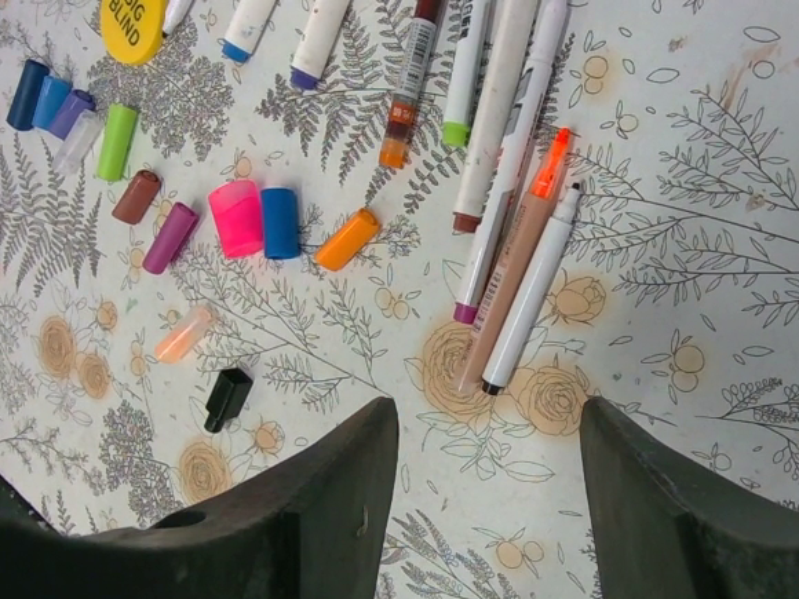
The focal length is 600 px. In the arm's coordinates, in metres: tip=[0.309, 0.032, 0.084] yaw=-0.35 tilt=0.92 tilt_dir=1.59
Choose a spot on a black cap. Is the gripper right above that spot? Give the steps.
Black cap: at (230, 389)
Where the gripper would land: (584, 377)
Gap right in the picture ≈ -0.175 m
Gap up in the picture ≈ -0.012 m
Picture right, in the arm's axes = (cos(yaw), sin(yaw)) = (cos(-0.35), sin(-0.35)) = (0.939, -0.343)
Picture up, in the arm's axes = (-sin(yaw), cos(yaw)) = (0.343, 0.939)
Move = gap right × picture right + gap up × picture up = -0.175 × (0.939, -0.343) + (-0.012) × (0.343, 0.939) = (-0.168, 0.049) m
New position = tip + move = (0.309, 0.032) + (-0.168, 0.049) = (0.141, 0.081) m
Distance to move = √((-0.168)² + 0.049²) = 0.175 m
Lined up (within 0.02 m)? 0.175 ≥ 0.02, so no
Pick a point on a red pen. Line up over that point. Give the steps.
Red pen: at (422, 33)
Where the gripper would land: (584, 377)
Gap right in the picture ≈ -0.062 m
Gap up in the picture ≈ 0.136 m
Picture right, in the arm's axes = (cos(yaw), sin(yaw)) = (cos(-0.35), sin(-0.35)) = (0.939, -0.343)
Picture up, in the arm's axes = (-sin(yaw), cos(yaw)) = (0.343, 0.939)
Move = gap right × picture right + gap up × picture up = -0.062 × (0.939, -0.343) + 0.136 × (0.343, 0.939) = (-0.012, 0.149) m
New position = tip + move = (0.309, 0.032) + (-0.012, 0.149) = (0.297, 0.181) m
Distance to move = √((-0.012)² + 0.149²) = 0.149 m
Already lined up (within 0.02 m)? 0.149 ≥ 0.02, so no
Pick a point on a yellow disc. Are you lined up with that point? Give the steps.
Yellow disc: at (134, 41)
Where the gripper would land: (584, 377)
Gap right in the picture ≈ -0.243 m
Gap up in the picture ≈ 0.170 m
Picture right, in the arm's axes = (cos(yaw), sin(yaw)) = (cos(-0.35), sin(-0.35)) = (0.939, -0.343)
Picture up, in the arm's axes = (-sin(yaw), cos(yaw)) = (0.343, 0.939)
Move = gap right × picture right + gap up × picture up = -0.243 × (0.939, -0.343) + 0.170 × (0.343, 0.939) = (-0.170, 0.243) m
New position = tip + move = (0.309, 0.032) + (-0.170, 0.243) = (0.139, 0.275) m
Distance to move = √((-0.170)² + 0.243²) = 0.297 m
Lined up (within 0.02 m)? 0.297 ≥ 0.02, so no
